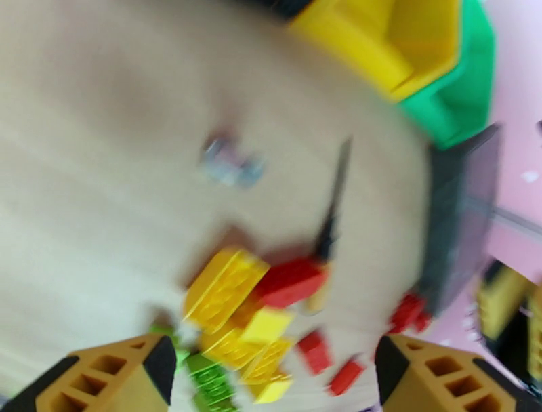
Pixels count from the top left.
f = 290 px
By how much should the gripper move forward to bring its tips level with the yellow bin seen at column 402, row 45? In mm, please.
188 millimeters

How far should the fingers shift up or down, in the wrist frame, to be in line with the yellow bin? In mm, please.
up by 124 millimeters

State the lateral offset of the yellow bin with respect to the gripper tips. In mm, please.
right by 114 millimeters

